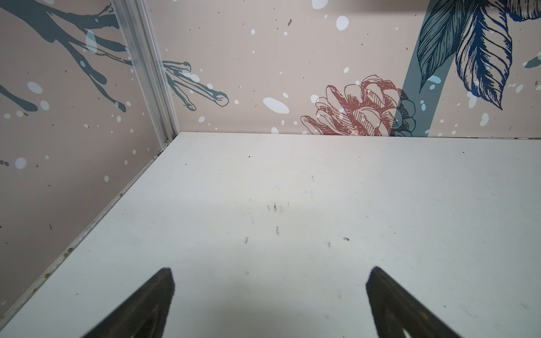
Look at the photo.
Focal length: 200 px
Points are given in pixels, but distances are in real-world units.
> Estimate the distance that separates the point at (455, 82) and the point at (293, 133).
35.9 centimeters
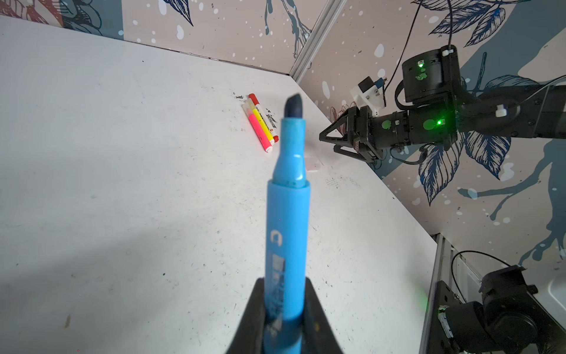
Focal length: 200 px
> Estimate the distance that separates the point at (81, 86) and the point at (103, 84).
2.7 centimeters
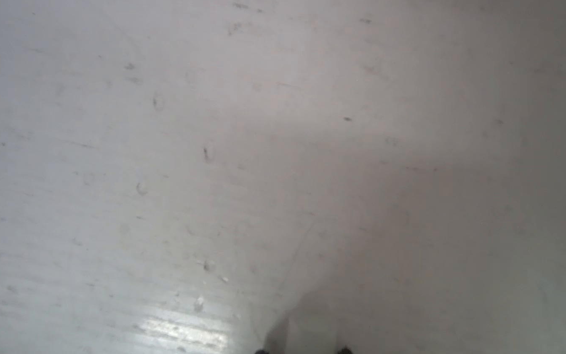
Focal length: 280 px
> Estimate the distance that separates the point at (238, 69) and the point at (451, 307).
9.8 centimeters
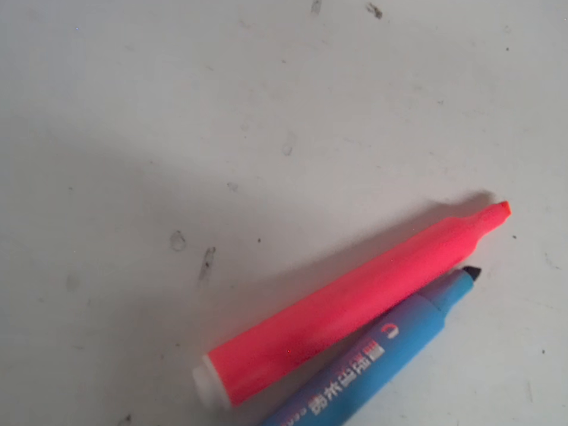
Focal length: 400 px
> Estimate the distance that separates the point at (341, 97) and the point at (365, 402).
9.5 centimeters
